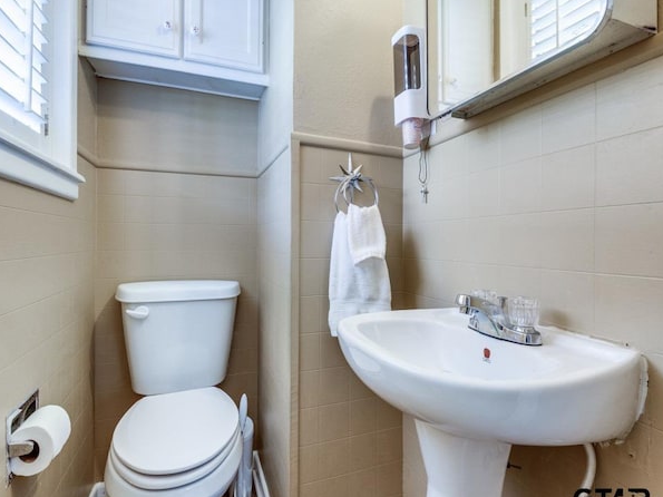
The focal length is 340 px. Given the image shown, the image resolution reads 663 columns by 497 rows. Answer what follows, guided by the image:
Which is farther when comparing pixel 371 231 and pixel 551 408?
pixel 371 231

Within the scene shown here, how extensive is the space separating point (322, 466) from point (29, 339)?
0.89 meters

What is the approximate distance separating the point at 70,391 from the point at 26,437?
401 mm

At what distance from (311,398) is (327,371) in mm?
93

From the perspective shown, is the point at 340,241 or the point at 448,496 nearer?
the point at 448,496

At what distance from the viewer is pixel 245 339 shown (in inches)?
61.1

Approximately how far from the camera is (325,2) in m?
1.06

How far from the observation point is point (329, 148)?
3.50ft

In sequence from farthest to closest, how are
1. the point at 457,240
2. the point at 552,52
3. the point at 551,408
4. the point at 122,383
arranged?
the point at 122,383, the point at 457,240, the point at 552,52, the point at 551,408

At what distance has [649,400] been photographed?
575 mm

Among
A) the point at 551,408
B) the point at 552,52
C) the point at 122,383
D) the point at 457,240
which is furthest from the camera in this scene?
the point at 122,383

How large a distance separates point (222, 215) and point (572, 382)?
4.53ft

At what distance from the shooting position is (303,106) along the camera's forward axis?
1.04 metres

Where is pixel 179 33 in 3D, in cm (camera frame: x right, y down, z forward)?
(-57, -80, 123)

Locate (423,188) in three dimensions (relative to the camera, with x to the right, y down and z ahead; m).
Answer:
(0.30, -0.20, 1.10)

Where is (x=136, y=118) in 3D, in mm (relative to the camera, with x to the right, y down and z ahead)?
(-824, -549, 1396)

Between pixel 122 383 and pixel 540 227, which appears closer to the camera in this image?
pixel 540 227

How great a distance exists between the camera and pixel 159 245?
144 centimetres

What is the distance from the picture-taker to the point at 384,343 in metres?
0.83

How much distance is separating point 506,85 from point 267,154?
2.91ft

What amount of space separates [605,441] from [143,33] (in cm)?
174

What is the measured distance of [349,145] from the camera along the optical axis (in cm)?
109

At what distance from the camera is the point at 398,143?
118 cm
